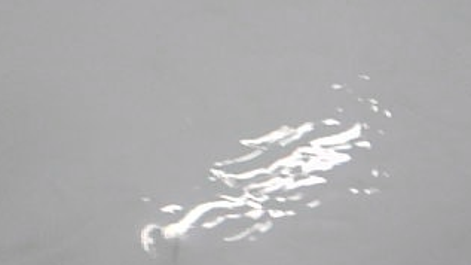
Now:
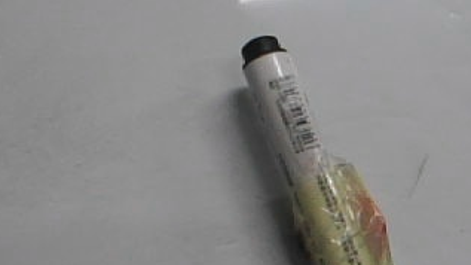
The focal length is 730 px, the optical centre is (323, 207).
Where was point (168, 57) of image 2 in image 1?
out of view
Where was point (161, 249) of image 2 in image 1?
out of view
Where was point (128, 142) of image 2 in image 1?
out of view
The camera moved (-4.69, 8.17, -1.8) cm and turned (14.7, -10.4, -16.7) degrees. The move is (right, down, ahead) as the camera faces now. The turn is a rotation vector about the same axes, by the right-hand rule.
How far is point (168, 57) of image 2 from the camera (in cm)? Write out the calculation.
Same point in image 1: out of view, so can't triangulate
Depth by eye: about 25.8 cm
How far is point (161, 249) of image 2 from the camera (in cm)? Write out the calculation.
Same point in image 1: out of view, so can't triangulate
Depth by eye: about 24.6 cm
